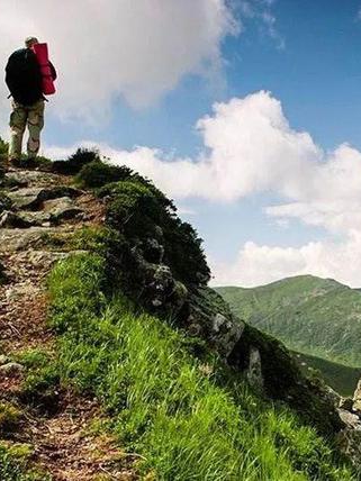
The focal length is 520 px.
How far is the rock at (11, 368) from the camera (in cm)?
826.6
